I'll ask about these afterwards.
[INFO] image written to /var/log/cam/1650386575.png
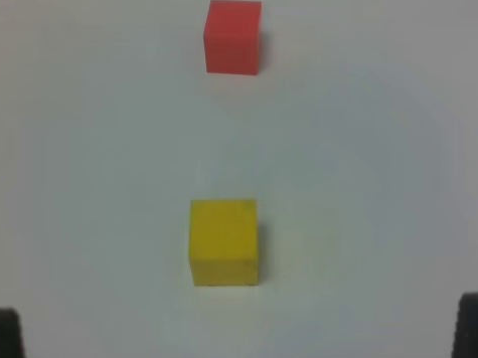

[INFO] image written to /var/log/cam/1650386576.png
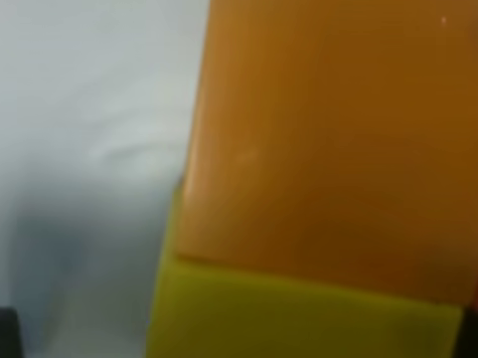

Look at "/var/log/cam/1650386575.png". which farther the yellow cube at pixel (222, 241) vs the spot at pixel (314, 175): The spot at pixel (314, 175)
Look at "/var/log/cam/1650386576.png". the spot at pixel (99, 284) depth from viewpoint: 121mm
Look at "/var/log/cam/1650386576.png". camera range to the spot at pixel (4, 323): 108mm
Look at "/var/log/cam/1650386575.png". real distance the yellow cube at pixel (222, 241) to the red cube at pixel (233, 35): 177mm
